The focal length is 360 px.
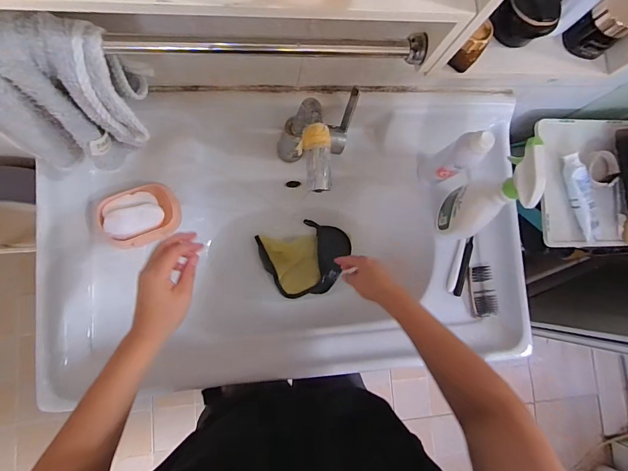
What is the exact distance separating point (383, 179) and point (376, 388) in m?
0.89

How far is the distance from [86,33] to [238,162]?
358mm

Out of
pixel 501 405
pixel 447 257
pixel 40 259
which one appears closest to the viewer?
pixel 501 405

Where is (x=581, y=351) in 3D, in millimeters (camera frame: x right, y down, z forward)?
(1155, 504, 1588)

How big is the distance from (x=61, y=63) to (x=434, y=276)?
636mm

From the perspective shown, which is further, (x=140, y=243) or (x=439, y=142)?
(x=439, y=142)

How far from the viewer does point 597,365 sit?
1.59 meters

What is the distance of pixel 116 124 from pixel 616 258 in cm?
164.9

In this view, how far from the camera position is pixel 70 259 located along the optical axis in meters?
0.57

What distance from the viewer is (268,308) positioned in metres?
0.73

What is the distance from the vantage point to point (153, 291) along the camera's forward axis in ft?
1.38

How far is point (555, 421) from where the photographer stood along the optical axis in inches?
58.23

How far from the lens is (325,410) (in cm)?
62.9

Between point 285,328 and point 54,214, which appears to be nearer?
point 54,214

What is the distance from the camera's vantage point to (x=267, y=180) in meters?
0.71

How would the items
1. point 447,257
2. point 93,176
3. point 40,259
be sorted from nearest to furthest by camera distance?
point 40,259 < point 93,176 < point 447,257

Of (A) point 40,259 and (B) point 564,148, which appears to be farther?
(B) point 564,148

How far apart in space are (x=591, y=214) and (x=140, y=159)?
2.803 ft

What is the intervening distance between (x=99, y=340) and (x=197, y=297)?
0.17m

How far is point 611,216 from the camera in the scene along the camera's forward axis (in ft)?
2.49

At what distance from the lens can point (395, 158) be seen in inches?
27.81

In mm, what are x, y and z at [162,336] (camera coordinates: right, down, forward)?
(-180, 120, 426)

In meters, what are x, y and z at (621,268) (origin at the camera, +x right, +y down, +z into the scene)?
(1.107, 0.118, 1.329)
